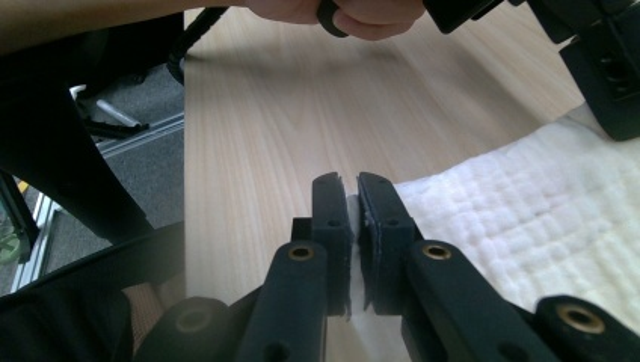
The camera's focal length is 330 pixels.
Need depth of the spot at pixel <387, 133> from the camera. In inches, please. 6.9
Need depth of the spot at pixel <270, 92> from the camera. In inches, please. 8.5
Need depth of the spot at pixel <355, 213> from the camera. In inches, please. 3.9
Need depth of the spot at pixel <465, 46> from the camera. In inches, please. 7.9
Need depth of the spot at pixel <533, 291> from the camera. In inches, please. 3.8
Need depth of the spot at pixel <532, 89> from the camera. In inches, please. 6.7
